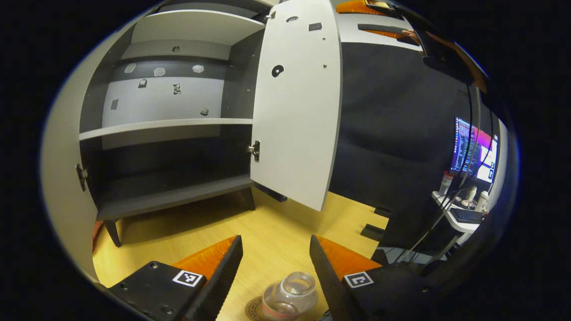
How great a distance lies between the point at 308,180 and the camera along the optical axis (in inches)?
12.30

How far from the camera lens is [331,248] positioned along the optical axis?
109mm

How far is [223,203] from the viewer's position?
475mm

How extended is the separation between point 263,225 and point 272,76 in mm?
446

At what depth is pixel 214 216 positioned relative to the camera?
40.1cm

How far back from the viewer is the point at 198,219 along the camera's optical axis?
374mm

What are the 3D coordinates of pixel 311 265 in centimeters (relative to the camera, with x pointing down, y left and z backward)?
(25.3, -5.9, -27.3)

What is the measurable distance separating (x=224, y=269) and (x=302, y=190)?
256 millimetres

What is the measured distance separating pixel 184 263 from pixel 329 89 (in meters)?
0.336

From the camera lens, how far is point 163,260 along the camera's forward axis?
0.660 feet

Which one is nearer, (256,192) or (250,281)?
(250,281)

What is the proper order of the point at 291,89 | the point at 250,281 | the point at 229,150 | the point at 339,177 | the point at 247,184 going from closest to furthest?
the point at 250,281 → the point at 291,89 → the point at 247,184 → the point at 229,150 → the point at 339,177

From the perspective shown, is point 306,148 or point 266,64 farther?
point 266,64

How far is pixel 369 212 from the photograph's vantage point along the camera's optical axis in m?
0.501

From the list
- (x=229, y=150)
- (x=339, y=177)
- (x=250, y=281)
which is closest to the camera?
(x=250, y=281)

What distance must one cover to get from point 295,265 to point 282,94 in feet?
1.409

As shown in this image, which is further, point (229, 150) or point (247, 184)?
point (229, 150)

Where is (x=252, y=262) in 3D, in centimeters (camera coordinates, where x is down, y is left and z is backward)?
(24.0, 6.5, -26.6)

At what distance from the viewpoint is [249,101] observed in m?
0.455

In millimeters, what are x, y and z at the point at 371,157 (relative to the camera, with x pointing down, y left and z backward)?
(-31, -554, -934)

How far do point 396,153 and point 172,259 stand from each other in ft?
3.761

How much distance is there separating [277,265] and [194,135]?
1.749 ft

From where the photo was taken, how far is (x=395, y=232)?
34.70 inches
